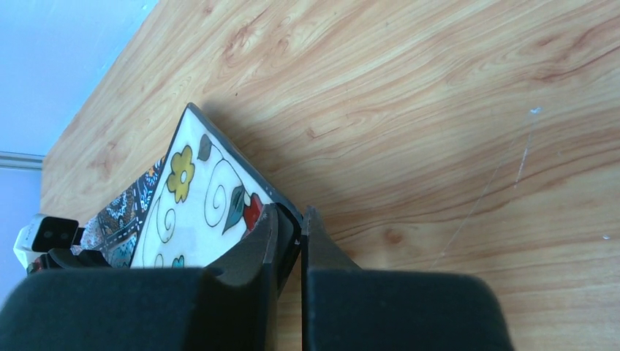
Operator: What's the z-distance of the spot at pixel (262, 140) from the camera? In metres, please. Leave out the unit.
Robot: 0.234
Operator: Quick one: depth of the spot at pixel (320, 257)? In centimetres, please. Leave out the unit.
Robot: 8.6
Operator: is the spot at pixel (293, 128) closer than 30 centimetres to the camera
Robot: Yes
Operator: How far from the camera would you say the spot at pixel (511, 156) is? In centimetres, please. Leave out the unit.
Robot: 13.1
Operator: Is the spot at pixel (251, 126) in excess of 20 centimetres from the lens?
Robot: Yes
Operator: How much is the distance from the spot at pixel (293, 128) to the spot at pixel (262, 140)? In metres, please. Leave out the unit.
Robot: 0.032
